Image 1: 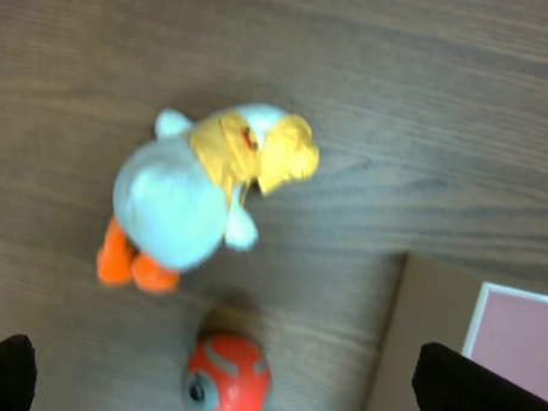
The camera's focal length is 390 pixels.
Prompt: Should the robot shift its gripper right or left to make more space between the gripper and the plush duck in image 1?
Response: Right.

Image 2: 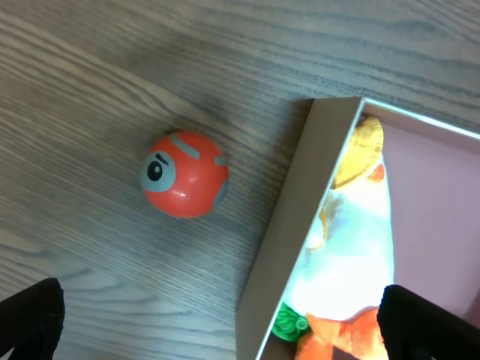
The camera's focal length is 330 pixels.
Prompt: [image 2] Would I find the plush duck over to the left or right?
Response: Right.

